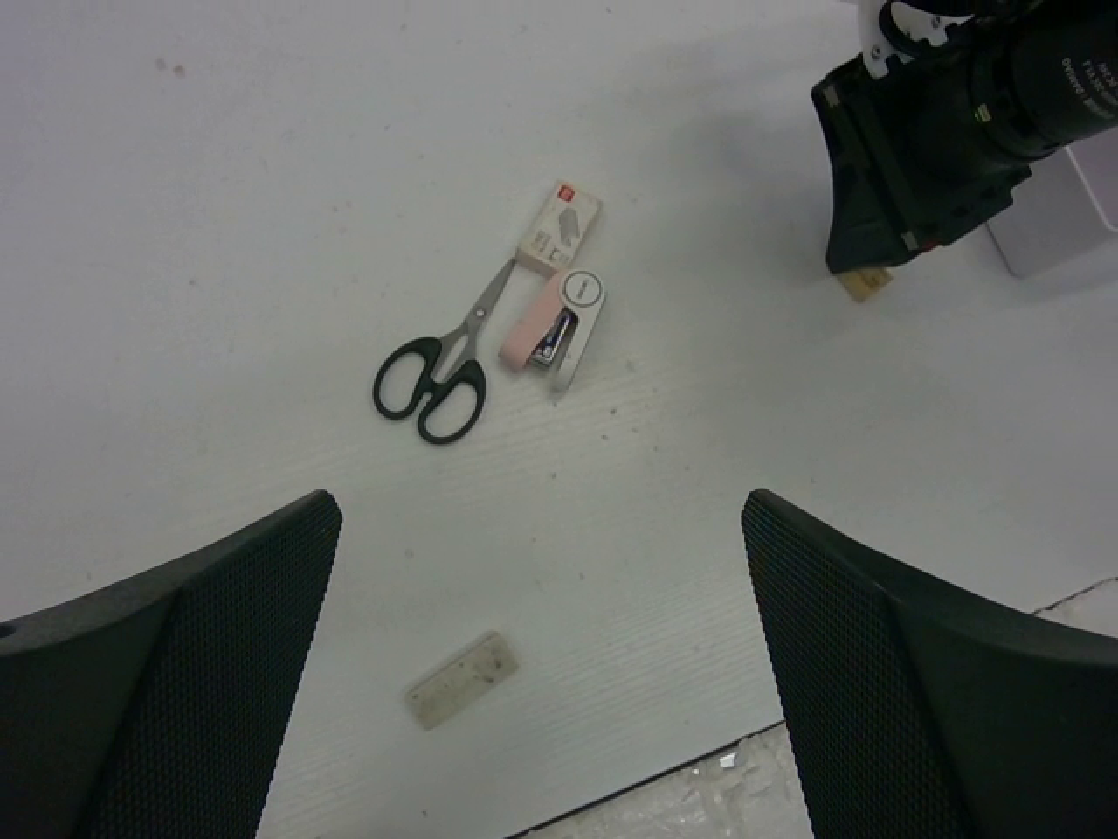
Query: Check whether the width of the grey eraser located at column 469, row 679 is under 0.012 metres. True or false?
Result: False
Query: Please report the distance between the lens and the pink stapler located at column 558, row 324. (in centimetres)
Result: Roughly 37.0 centimetres
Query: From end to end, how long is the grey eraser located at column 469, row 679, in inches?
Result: Roughly 2.2 inches
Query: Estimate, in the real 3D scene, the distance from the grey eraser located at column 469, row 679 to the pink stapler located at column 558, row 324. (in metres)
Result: Roughly 0.188 metres
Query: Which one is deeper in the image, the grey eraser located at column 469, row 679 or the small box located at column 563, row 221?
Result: The small box
